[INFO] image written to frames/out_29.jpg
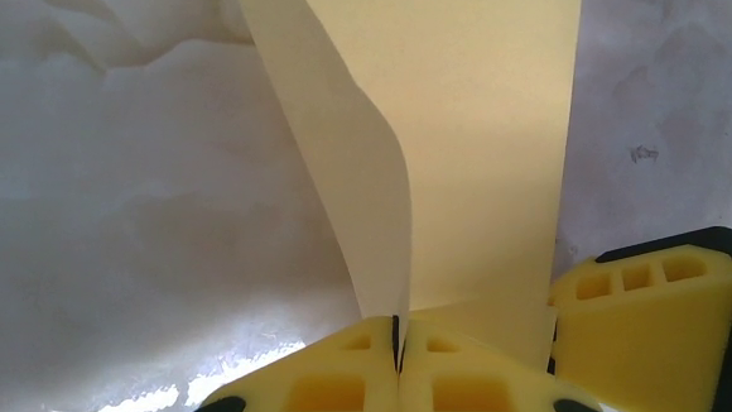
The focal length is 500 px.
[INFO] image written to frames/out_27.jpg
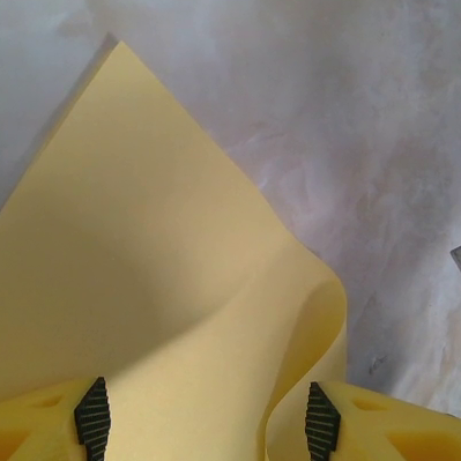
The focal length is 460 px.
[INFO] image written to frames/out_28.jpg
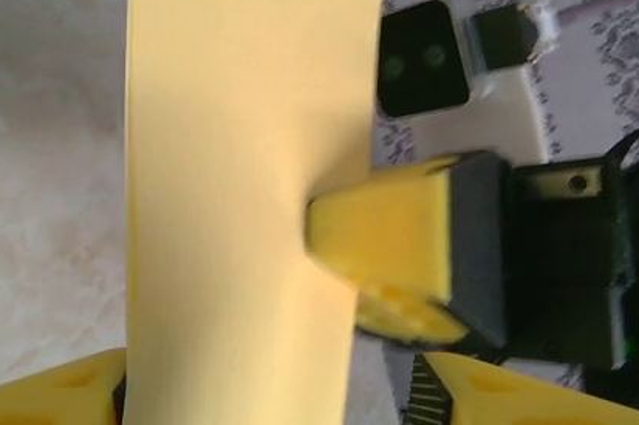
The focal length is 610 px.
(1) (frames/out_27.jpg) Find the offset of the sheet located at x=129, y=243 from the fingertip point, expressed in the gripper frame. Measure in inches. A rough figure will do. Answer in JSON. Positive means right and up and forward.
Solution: {"right_in": -1, "up_in": 1, "forward_in": 1}
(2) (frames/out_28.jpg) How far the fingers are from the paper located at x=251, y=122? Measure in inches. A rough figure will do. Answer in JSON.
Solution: {"estimate_in": 3}
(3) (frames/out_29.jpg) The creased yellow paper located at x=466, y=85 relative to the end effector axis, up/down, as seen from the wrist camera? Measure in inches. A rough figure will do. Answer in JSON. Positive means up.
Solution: {"up_in": 1}
